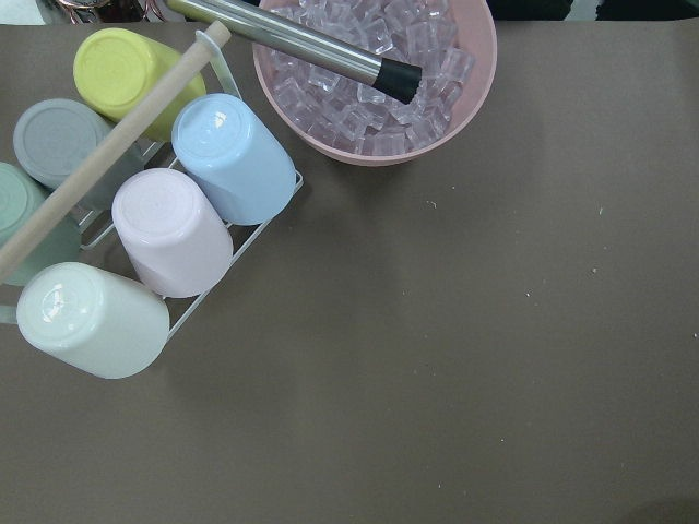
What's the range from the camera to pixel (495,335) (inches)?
18.8 in
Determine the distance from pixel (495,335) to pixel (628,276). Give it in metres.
0.145 m
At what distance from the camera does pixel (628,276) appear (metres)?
0.491 m
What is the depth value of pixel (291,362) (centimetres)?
46.6 cm
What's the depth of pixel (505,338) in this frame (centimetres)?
47.8 cm
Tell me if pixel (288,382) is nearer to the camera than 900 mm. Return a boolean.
true
